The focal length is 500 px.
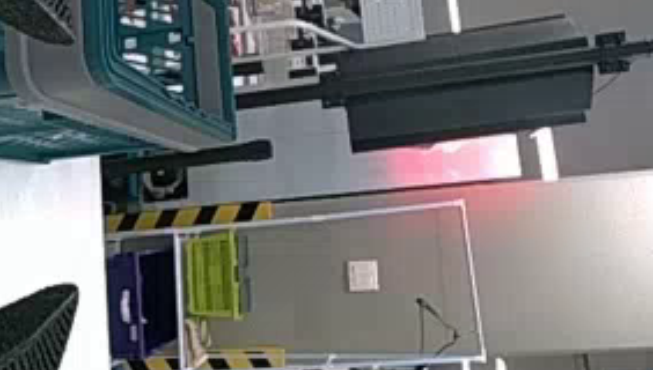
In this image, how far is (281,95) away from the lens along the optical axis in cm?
150.0

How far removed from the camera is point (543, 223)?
215.1 cm

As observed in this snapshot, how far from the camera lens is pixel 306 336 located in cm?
218.8

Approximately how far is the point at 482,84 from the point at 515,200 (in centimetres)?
80.1

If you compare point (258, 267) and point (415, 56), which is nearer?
point (415, 56)

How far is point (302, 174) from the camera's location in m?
2.318

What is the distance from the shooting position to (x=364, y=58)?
1.566 meters

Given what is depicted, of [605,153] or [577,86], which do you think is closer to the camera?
[577,86]

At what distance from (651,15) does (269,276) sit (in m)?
2.290

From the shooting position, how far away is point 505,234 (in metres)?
2.158

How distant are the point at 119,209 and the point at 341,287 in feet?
3.677

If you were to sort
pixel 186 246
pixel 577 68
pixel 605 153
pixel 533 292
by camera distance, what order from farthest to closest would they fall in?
pixel 605 153
pixel 533 292
pixel 186 246
pixel 577 68

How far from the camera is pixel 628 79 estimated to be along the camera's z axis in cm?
288.1

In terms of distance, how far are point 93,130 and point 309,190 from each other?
1.875 metres

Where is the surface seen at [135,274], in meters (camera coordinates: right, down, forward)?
(-0.669, 0.312, 1.709)

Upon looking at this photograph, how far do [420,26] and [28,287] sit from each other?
1.426 m

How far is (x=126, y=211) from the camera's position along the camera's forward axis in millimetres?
2340

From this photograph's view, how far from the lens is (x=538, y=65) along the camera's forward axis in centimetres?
146.0

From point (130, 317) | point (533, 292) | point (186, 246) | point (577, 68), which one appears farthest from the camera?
point (533, 292)

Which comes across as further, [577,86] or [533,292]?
[533,292]

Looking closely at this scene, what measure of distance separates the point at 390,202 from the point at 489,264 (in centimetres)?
47.2

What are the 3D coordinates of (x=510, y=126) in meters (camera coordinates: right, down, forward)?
(0.553, -0.182, 1.584)

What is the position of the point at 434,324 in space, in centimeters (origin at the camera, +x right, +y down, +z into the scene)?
(43.5, 57.5, 215.6)
